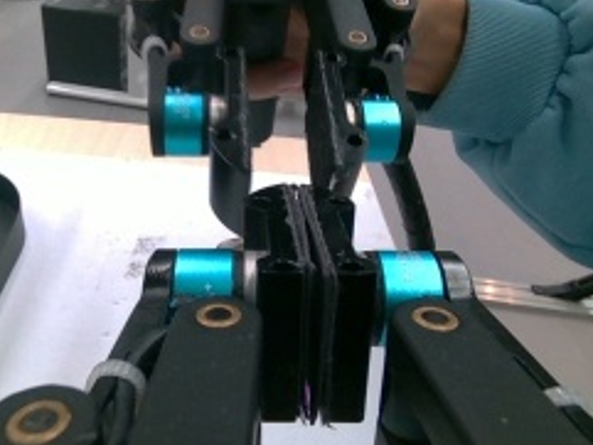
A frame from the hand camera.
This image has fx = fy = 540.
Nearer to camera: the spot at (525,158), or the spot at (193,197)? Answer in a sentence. Between the spot at (193,197) and the spot at (525,158), the nearer to the camera turns out to be the spot at (525,158).
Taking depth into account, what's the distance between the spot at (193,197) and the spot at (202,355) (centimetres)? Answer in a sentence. Taking depth into account, the spot at (193,197) and the spot at (202,355) are 43.6 centimetres apart.
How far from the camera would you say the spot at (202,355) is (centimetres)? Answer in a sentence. The spot at (202,355) sits 6.3 centimetres from the camera.
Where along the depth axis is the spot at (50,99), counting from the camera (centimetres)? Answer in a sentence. In camera coordinates, the spot at (50,99) has a depth of 204.1 centimetres.
